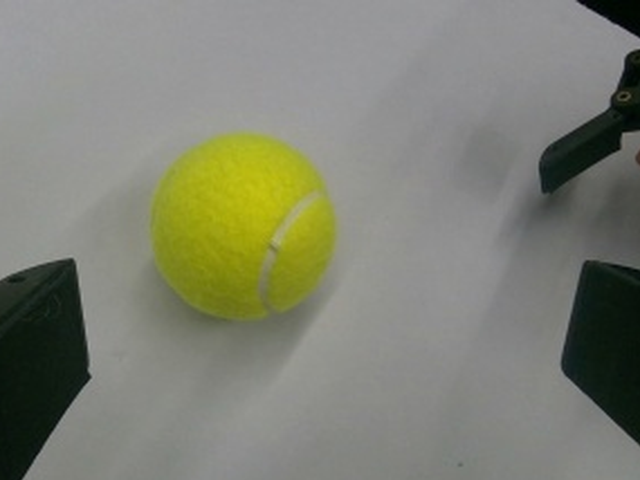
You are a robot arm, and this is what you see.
The estimated width of the tennis ball is 2.4 inches.
From the viewpoint of this photo, the tennis ball is 5.7 inches away.
